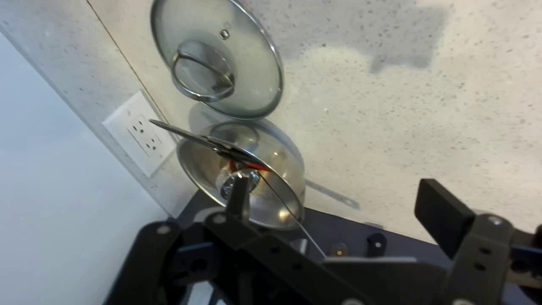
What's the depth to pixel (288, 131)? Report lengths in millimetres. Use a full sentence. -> In this image, the depth of pixel (288, 131) is roughly 402 millimetres.
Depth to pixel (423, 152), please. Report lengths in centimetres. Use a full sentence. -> The estimated depth of pixel (423, 152) from the camera is 31.6 centimetres.
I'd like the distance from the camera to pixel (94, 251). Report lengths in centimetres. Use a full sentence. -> Seen from the camera, pixel (94, 251) lies at a depth of 48.5 centimetres.
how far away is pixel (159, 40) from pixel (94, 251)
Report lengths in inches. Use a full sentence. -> The distance separating pixel (94, 251) and pixel (159, 40) is roughly 13.5 inches.
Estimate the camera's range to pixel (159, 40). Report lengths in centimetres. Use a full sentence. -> The camera sees pixel (159, 40) at a depth of 36.6 centimetres.
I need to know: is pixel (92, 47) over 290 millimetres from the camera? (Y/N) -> Y
